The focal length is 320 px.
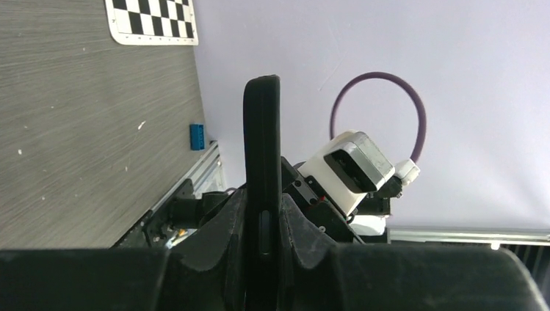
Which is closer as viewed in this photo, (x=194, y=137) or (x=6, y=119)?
(x=6, y=119)

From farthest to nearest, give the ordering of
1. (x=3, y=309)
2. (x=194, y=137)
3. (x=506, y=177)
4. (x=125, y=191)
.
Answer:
(x=506, y=177) → (x=194, y=137) → (x=125, y=191) → (x=3, y=309)

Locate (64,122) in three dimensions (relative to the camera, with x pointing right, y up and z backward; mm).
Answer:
(-274, 43, -401)

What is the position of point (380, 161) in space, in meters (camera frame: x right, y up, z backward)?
(0.077, -0.004, -0.235)

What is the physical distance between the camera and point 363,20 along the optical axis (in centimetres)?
73.9

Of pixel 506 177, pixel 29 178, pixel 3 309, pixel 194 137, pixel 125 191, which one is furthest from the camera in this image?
pixel 506 177

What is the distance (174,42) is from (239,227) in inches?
27.00

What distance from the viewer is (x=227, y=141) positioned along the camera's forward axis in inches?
36.39

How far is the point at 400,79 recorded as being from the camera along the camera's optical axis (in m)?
0.778

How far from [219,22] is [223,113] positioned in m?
0.238

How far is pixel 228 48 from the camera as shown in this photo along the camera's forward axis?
813mm

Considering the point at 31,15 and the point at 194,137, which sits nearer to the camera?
the point at 31,15

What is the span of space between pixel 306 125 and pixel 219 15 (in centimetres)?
36.0

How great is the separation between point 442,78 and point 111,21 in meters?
0.713

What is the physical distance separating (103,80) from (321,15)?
512 millimetres

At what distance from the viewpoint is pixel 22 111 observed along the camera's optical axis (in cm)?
34.6

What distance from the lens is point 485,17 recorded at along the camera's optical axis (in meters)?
0.700

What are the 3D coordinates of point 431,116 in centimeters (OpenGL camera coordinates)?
(39.2, 9.7, -80.4)

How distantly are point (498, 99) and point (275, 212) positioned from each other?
857 millimetres

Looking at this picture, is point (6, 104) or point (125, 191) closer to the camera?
point (6, 104)

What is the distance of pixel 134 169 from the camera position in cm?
54.6

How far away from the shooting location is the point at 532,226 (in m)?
0.879

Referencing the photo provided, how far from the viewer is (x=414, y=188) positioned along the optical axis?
34.96 inches
